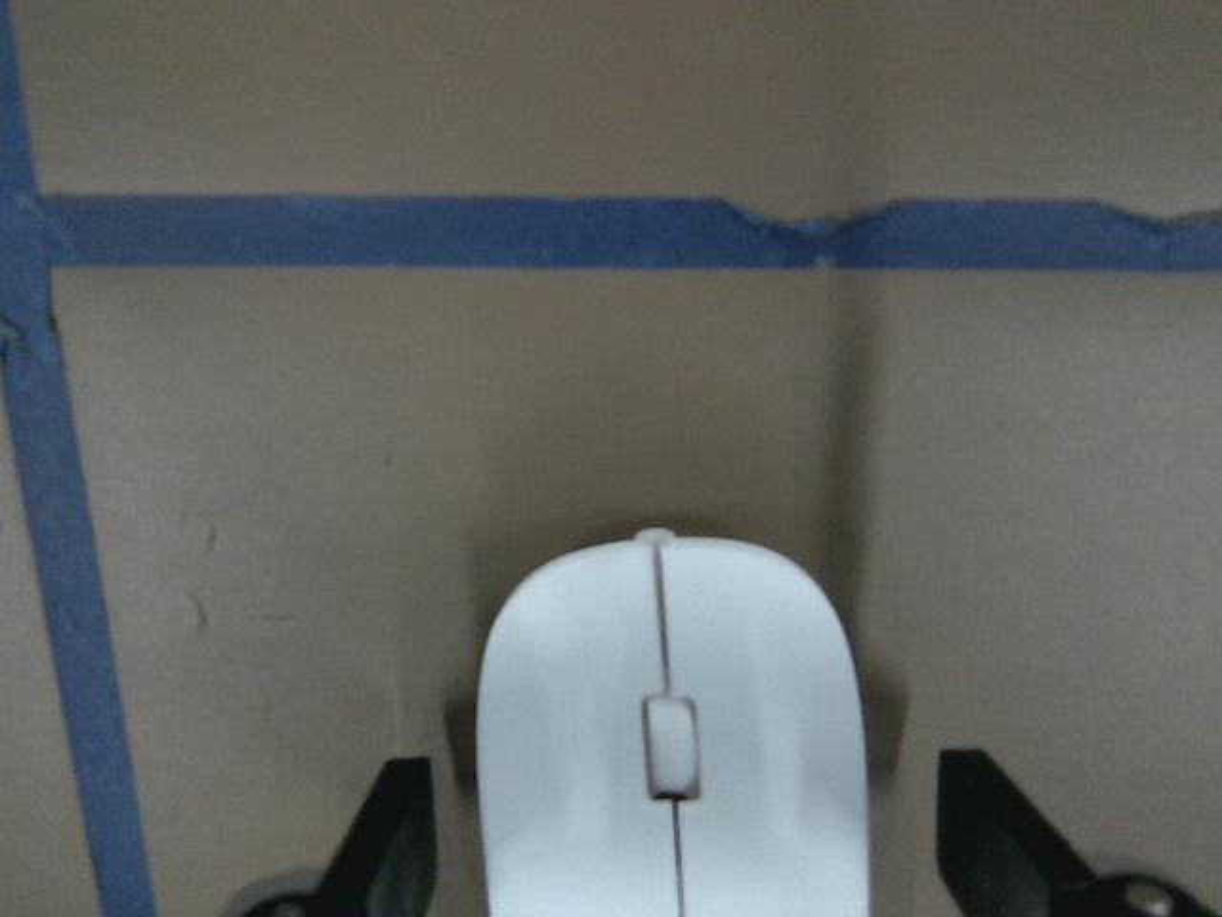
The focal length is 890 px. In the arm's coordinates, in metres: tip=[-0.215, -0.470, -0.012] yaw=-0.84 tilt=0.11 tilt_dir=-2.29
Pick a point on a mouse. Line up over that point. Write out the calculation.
Mouse: at (673, 744)
Spot straight below the gripper: (680, 778)
Gap right in the image ≈ -0.003 m
Gap up in the image ≈ 0.024 m
Image right, in the arm's axes = (cos(yaw), sin(yaw)) = (cos(-0.84), sin(-0.84)) = (0.667, -0.745)
Image up, in the arm's axes = (-sin(yaw), cos(yaw)) = (0.745, 0.667)
Move = gap right × image right + gap up × image up = -0.003 × (0.667, -0.745) + 0.024 × (0.745, 0.667) = (0.016, 0.018) m
Goal = tip + move = (-0.215, -0.470) + (0.016, 0.018) = (-0.199, -0.452) m
Distance to move = √(0.016² + 0.018²) = 0.024 m
Already lined up (within 0.02 m)? 0.024 ≥ 0.02, so no
